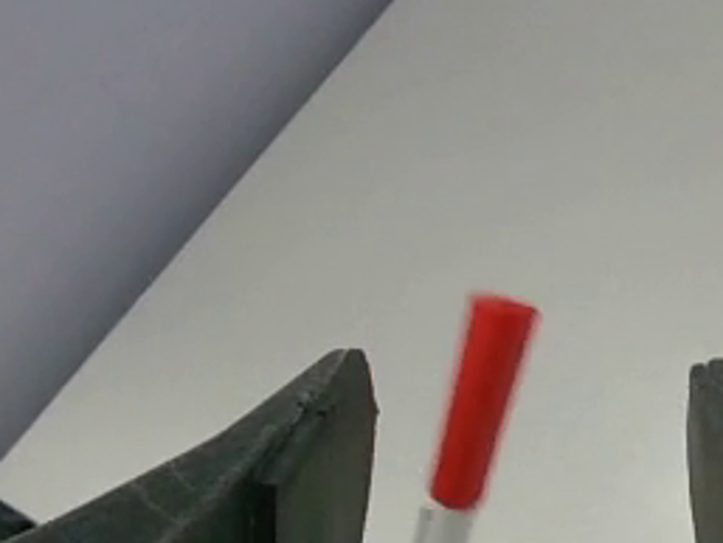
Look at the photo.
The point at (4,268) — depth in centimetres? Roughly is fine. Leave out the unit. 79
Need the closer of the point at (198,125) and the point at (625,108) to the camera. point at (625,108)
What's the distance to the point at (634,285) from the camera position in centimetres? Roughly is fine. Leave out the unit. 52
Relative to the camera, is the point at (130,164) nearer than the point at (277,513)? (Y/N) N
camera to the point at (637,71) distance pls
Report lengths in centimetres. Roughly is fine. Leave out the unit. 62
